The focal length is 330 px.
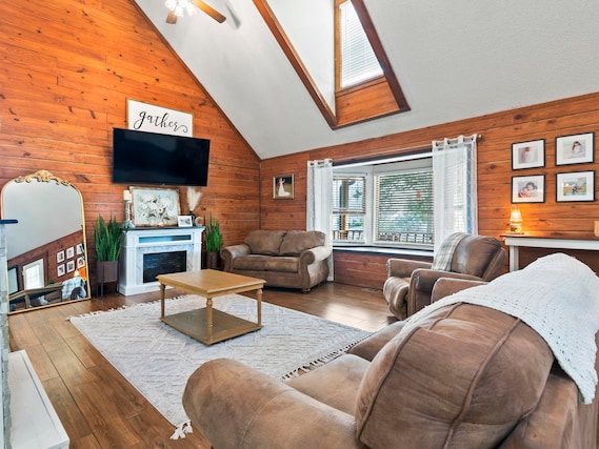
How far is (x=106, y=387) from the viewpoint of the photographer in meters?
2.11

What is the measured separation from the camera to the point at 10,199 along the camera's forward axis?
3.93 meters

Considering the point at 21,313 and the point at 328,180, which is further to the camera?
the point at 328,180

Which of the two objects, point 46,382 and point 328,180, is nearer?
point 46,382

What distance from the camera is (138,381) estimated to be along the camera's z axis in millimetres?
2167

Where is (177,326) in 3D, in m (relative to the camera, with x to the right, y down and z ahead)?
(-1.10, 0.92, 3.00)

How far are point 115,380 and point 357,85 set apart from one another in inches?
168

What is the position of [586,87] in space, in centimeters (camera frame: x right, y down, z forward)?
(277, -132, 304)

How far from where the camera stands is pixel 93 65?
15.2 ft

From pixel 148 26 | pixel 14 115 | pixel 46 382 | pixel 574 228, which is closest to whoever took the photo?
pixel 46 382

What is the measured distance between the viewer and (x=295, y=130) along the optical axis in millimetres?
5502

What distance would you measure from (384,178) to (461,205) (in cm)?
201

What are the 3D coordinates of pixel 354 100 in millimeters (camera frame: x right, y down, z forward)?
(789, -1773, 4639)

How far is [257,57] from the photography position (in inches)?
188

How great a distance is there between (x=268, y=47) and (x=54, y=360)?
13.9 feet

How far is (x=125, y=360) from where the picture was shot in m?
2.47

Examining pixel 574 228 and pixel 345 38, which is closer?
pixel 574 228

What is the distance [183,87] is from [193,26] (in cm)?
99

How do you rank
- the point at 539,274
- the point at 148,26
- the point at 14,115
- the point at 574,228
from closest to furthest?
the point at 539,274 < the point at 574,228 < the point at 14,115 < the point at 148,26

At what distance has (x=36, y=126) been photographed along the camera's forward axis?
4225 mm

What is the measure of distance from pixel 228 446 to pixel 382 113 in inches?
168

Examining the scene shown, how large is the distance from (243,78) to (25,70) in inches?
108

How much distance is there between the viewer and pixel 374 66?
4.33 m
